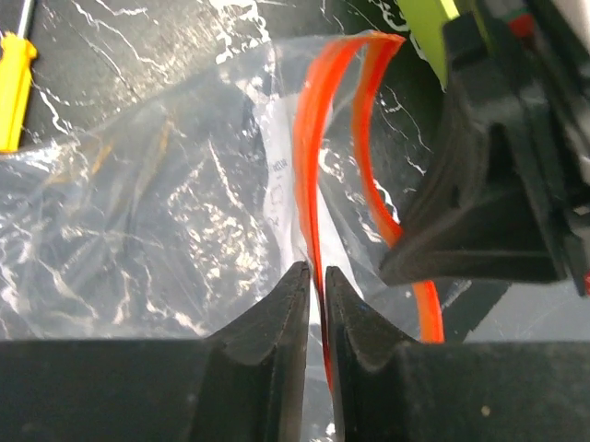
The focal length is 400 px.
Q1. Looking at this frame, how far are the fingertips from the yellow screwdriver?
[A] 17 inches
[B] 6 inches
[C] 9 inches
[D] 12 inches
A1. C

